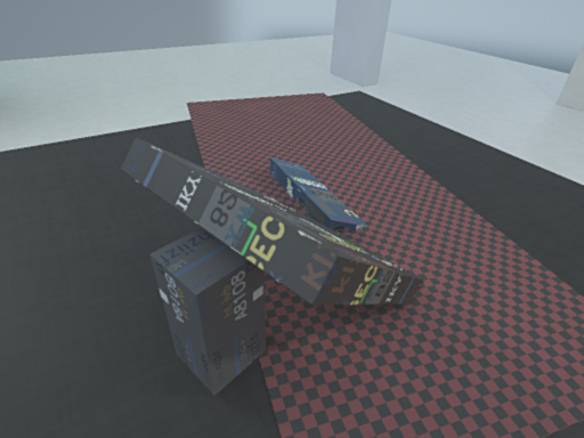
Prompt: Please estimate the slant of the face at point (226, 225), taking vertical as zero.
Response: ~40 degrees

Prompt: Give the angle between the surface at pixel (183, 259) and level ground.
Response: ~0 degrees

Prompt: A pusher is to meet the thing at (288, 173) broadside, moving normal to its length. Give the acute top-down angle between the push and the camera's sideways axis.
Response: ~28 degrees

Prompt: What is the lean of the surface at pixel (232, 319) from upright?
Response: ~0 degrees

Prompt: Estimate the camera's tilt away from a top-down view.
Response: ~54 degrees

